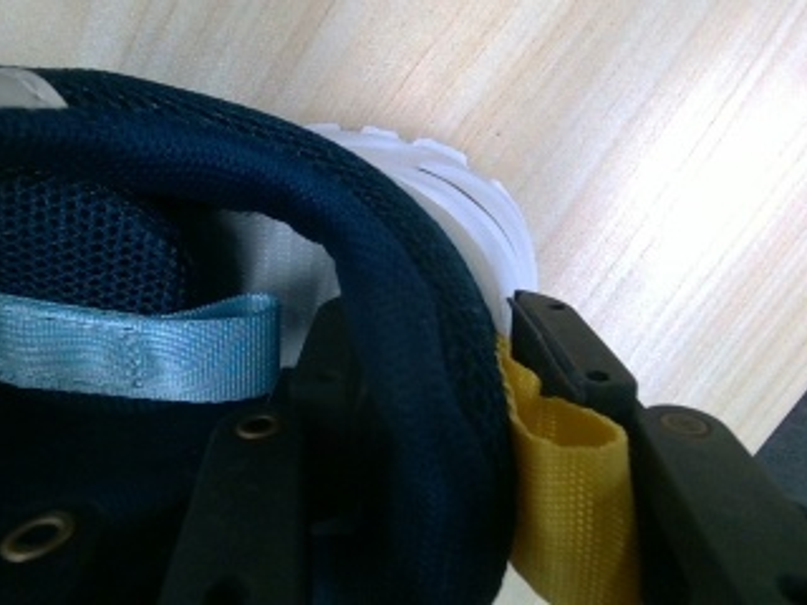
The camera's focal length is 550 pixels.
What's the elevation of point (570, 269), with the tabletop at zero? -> Its height is 0 millimetres.
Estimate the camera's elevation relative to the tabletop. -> It's 151 millimetres up.
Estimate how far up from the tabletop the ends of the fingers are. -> I'd estimate 45 millimetres.
